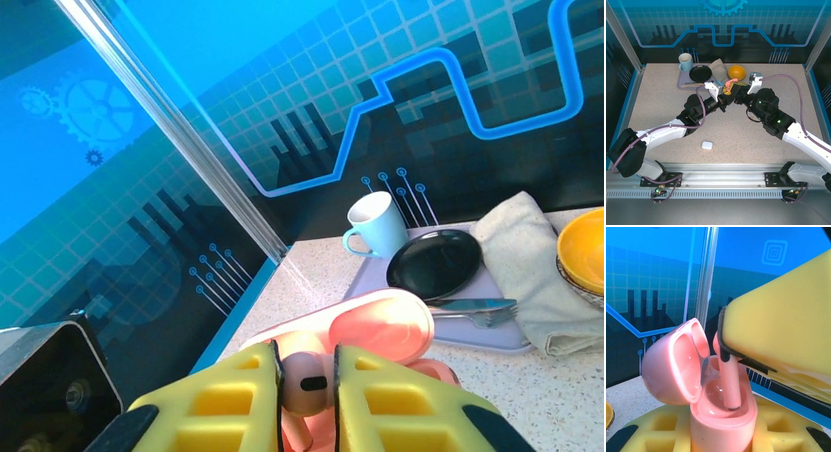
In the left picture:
Query: The fork located at 485,320 sideways from the fingers: how far?
Result: 9.0 in right.
Query: Report the distance the fork located at 485,320 lies ahead of the fingertips along the gripper's heading.
Result: 11.8 in from the fingertips.
Query: How far away is the pink earbud located at 307,381 from the hand's fingertips?
Result: Approximately 0.4 in.
